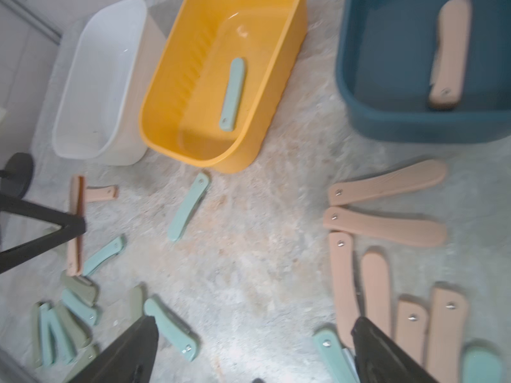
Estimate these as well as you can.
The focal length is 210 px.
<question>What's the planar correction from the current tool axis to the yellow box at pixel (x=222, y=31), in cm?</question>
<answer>To center the yellow box at pixel (x=222, y=31) on the tool axis, the gripper moves 5.1 cm to the left and 16.0 cm up.</answer>
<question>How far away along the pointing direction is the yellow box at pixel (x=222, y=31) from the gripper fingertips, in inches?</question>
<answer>Along the tool axis, the yellow box at pixel (x=222, y=31) sits beyond the tool tip by 13.5 in.</answer>
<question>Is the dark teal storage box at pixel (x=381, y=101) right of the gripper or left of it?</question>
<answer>Measured against the claw, the dark teal storage box at pixel (x=381, y=101) lies right.</answer>
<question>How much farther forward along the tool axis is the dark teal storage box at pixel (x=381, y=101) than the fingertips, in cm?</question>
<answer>To be level with the dark teal storage box at pixel (x=381, y=101), the gripper must still advance 18.7 cm.</answer>
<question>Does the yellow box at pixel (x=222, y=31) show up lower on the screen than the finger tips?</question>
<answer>No.</answer>
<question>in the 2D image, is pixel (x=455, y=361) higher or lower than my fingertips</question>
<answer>Pixel (x=455, y=361) is lower in the 2D image.</answer>
